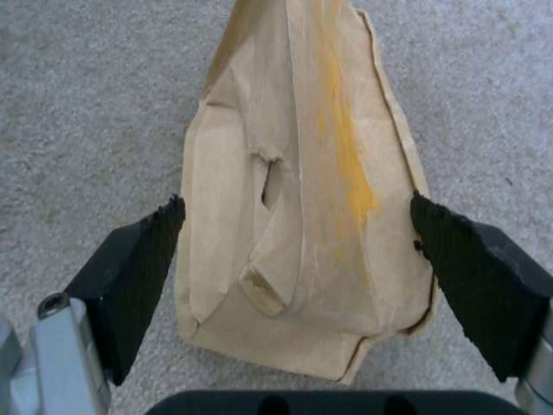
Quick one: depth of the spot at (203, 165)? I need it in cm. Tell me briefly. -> Relative to the camera, the spot at (203, 165) sits at a depth of 15.7 centimetres.
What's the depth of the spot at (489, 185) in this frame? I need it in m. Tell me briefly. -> The camera is separated from the spot at (489, 185) by 0.212 metres.
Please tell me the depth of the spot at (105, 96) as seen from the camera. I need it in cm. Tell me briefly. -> From the viewpoint of this photo, the spot at (105, 96) is 19.2 centimetres away.
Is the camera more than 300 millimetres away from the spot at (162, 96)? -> No.
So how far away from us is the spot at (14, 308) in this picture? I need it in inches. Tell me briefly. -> The camera sees the spot at (14, 308) at a depth of 6.0 inches.
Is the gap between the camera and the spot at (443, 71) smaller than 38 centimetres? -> Yes.
